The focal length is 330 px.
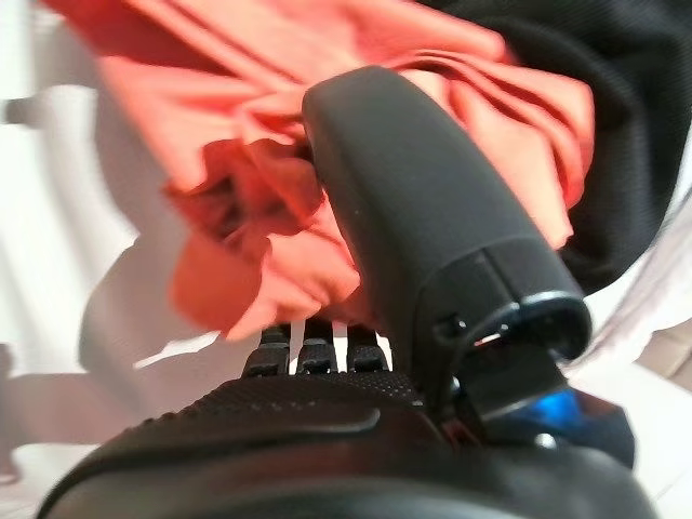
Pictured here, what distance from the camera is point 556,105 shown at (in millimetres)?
105

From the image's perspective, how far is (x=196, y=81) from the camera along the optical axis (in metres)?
0.116

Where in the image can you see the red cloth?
[239,216]

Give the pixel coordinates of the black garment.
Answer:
(639,129)

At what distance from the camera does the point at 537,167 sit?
10.3 centimetres

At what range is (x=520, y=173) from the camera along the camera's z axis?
0.336 ft
